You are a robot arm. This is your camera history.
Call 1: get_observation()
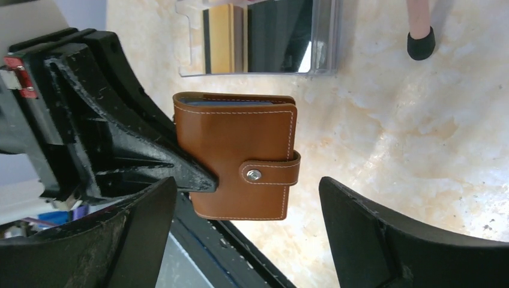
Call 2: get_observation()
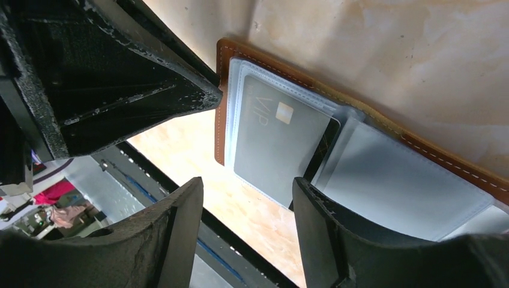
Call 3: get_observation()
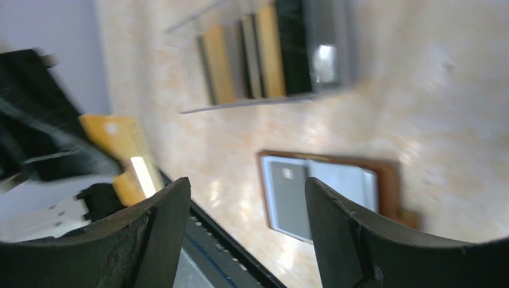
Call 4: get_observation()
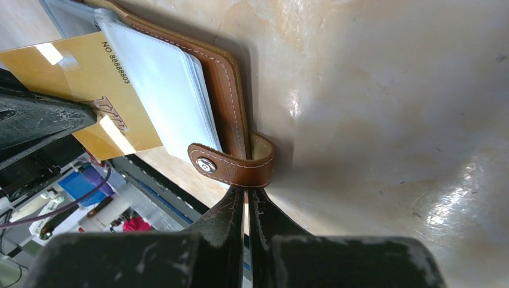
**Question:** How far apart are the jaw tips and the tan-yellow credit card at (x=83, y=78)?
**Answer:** 103mm

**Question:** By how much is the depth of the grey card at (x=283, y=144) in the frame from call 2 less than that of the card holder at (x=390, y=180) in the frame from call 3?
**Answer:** 67mm

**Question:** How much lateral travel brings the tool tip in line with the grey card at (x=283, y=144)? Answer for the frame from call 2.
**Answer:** right 20mm

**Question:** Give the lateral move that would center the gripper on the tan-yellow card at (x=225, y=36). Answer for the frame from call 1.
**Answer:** left 33mm

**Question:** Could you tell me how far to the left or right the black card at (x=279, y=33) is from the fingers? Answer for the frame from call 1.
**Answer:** right 31mm

